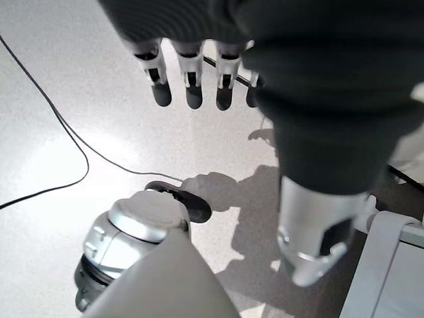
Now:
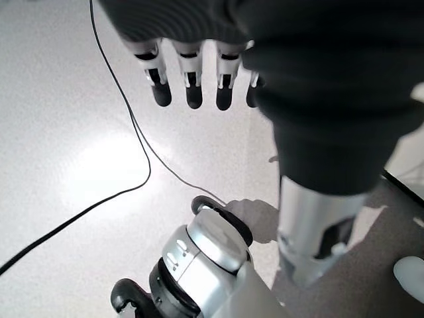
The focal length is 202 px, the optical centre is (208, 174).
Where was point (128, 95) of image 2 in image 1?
[43, 86]
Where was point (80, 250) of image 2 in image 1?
[30, 267]
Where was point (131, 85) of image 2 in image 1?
[43, 74]
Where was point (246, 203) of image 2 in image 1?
[201, 178]
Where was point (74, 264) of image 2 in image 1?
[27, 282]
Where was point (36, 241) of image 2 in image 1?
out of view
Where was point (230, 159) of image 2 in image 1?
[175, 138]
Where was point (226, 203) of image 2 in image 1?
[181, 183]
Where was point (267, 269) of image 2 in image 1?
[230, 235]
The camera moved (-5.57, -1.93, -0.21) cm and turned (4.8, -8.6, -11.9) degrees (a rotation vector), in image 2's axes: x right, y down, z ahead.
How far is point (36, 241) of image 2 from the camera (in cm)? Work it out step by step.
In image 1: out of view, so can't triangulate
Depth ≈ 55.3 cm
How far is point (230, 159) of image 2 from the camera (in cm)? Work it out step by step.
In image 1: (175, 138)
Lens distortion: small
With the camera's turn undone = (175, 138) rotated by (-4.8, 8.6, 11.9) degrees = (212, 153)
Shift in x = 212 - 230 = -18 px
Pixels from centre = 212 - 208 = 4 px
Depth = (focal length · move right - pixels from centre · move ahead) / shift = (202 · (-5.57) - 4 · (-0.21)) / (-18) = (-1125.14 - (-0.84)) / (-18) = -1124.3 / (-18) = 62.5 cm
